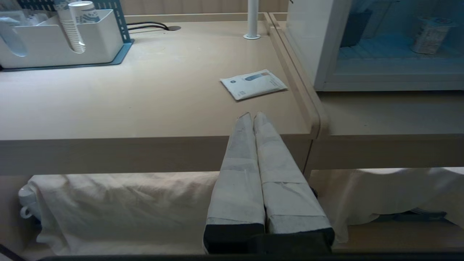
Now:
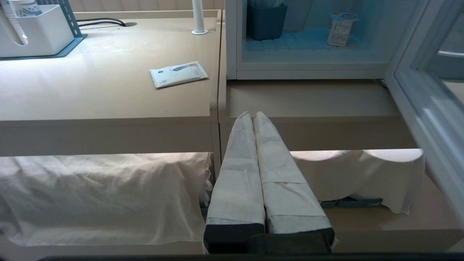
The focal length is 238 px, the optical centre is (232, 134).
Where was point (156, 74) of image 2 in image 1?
[229, 84]
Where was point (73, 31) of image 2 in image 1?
[122, 36]
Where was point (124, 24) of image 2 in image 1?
[167, 27]
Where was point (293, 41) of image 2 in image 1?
[373, 49]
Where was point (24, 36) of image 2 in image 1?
[81, 43]
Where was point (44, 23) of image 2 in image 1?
[102, 29]
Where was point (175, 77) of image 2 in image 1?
[253, 87]
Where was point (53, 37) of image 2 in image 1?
[109, 43]
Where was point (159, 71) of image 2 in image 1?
[232, 81]
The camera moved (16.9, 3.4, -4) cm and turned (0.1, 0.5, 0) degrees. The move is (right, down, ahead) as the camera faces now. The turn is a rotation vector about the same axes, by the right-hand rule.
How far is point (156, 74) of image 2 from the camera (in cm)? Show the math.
Match in image 1: (229, 84)
Lens distortion: small
With the camera's turn undone = (229, 84) rotated by (-0.1, -0.5, 0) degrees = (227, 84)
Parallax in x = 227 - 156 = 71 px
Pixels from centre = 227 - 232 = -5 px
Depth = (focal length · move right - pixels from centre · move ahead) / parallax = (238 · 16.9 - (-5) · (-4)) / 71 = (4022.2 - 20) / 71 = 4002.2 / 71 = 56.4 cm
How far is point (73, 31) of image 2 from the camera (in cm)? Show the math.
Match in image 1: (122, 36)
Lens distortion: small
With the camera's turn undone = (122, 36) rotated by (-0.1, -0.5, 0) degrees = (120, 36)
Parallax in x = 120 - 73 = 47 px
Pixels from centre = 120 - 232 = -112 px
Depth = (focal length · move right - pixels from centre · move ahead) / parallax = (238 · 16.9 - (-112) · (-4)) / 47 = (4022.2 - 448) / 47 = 3574.2 / 47 = 76.0 cm
